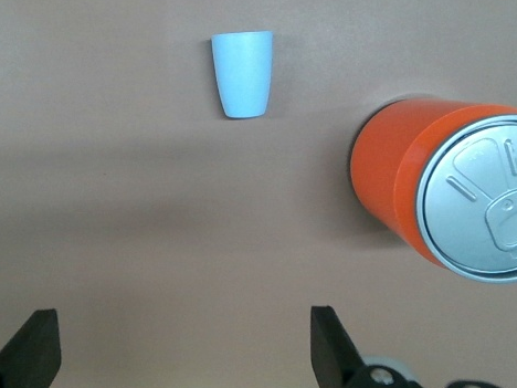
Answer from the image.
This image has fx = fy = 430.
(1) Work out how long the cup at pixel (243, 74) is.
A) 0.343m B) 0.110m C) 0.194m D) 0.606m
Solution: B) 0.110m
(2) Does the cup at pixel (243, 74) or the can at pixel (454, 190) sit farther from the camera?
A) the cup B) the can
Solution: A) the cup
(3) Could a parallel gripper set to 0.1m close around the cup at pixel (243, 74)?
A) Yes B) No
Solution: A) Yes
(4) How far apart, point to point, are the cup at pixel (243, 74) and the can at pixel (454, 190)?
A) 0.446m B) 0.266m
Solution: B) 0.266m
